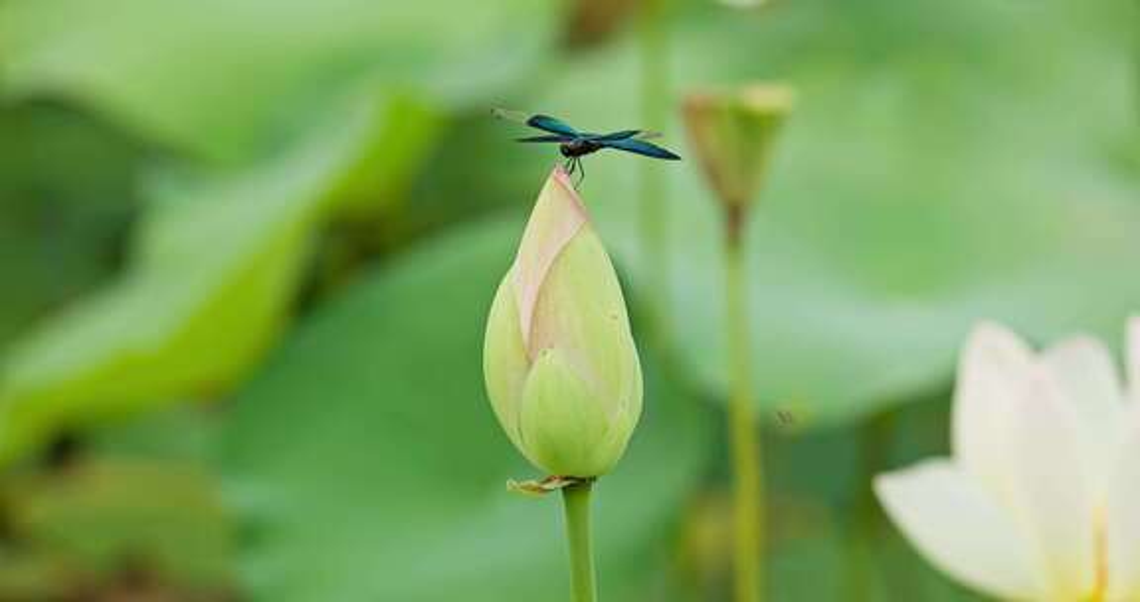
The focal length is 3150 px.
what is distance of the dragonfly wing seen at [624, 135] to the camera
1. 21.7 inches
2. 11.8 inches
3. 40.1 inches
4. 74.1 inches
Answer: 3.
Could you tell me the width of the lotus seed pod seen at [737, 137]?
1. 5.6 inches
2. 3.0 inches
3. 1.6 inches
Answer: 3.
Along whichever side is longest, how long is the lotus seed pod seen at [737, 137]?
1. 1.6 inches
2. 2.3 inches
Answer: 2.
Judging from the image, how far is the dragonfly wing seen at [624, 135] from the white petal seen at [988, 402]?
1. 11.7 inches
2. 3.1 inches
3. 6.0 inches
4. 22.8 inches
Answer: 1.
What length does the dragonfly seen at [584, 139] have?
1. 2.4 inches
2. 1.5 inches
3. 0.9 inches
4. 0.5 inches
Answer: 1.
